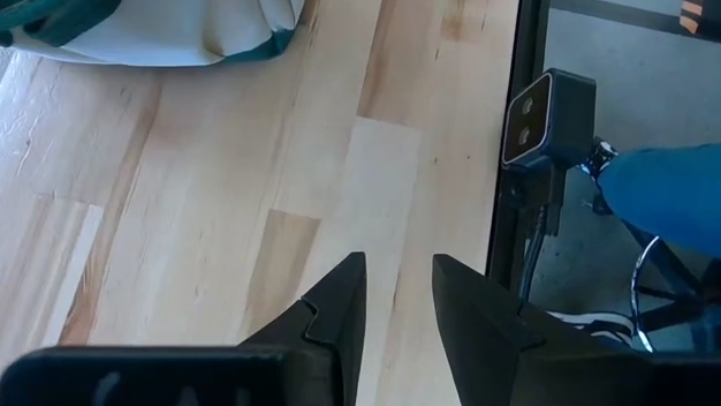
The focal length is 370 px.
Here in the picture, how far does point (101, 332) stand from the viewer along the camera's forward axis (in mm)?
204

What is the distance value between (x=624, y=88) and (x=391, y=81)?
1376 mm

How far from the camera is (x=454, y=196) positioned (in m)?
0.23

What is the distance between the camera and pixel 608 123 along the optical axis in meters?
1.22

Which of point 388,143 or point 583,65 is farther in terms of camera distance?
point 583,65

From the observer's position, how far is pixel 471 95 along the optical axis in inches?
9.73

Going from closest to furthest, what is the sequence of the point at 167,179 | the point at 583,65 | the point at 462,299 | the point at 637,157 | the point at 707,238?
1. the point at 462,299
2. the point at 167,179
3. the point at 707,238
4. the point at 637,157
5. the point at 583,65

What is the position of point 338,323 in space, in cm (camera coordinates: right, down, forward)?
(-0.4, 2.1, 6.5)

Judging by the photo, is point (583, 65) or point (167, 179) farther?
point (583, 65)

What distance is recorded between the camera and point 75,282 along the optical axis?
209 mm

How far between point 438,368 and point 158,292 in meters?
0.17

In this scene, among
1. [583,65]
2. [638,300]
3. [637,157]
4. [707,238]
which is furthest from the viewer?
[583,65]

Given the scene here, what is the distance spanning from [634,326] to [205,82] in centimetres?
124.1

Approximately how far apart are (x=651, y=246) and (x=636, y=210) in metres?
0.35

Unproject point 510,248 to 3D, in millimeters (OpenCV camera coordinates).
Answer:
(92, 28, 227)

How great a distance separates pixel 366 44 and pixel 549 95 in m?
0.12

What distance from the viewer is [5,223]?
0.21 m

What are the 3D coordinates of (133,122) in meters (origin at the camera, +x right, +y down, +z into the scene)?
(-0.141, -0.050, 0.231)

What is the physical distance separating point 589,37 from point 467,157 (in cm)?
139.2

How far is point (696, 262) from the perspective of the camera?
107.4 cm

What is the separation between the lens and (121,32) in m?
0.19

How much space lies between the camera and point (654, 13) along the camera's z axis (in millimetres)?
1317

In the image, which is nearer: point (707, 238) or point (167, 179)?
point (167, 179)
